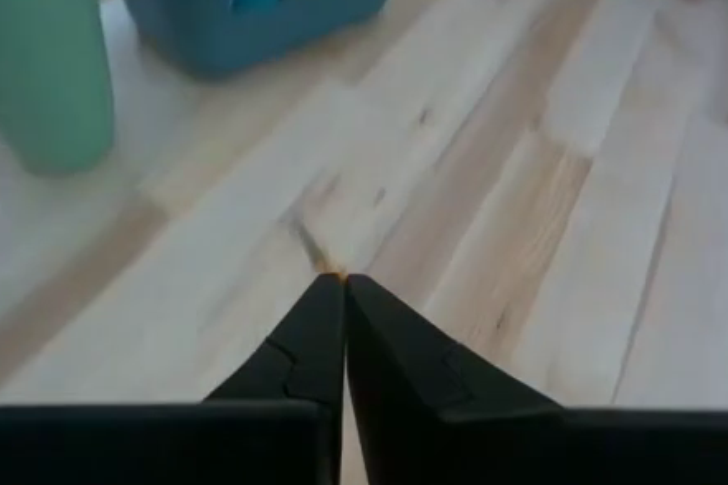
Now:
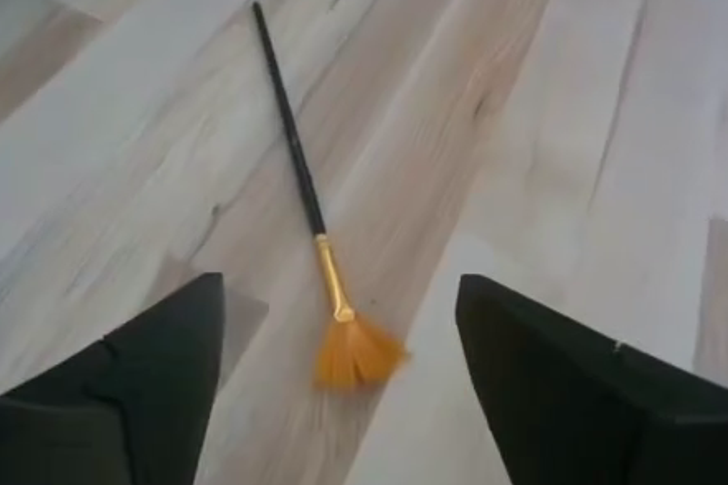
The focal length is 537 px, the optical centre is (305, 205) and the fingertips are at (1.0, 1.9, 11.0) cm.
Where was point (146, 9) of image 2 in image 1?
[211, 203]
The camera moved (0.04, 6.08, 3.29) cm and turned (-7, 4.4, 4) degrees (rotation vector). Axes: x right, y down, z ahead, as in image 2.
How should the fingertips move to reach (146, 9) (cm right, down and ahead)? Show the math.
Match in image 1: (211, 203)
Lens distortion: small
Without the rotation = (211, 203) rotated by (7, -4.4, -4) degrees = (165, 145)
Shift in y = 145 - 9 = 136 px
Pixels from centre = 145 - 205 = -60 px
Depth = (focal length * move down - pixels from centre * move ahead) / shift = (537 * 6.08 - (-60) * 3.29) / 136 = (3264.96 - (-197.4)) / 136 = 3462.36 / 136 = 25.5 cm
Right of the camera ~ -7.6 cm
Down from the camera ~ -9.4 cm
From the fingertips = (right, down, depth) - fingertips = (-7.6, -9.4, 25.5) - (1.0, 1.9, 11.0) = (-8.6, -11.3, 14.5) cm
If I closed now, would that point be between the fingertips? no
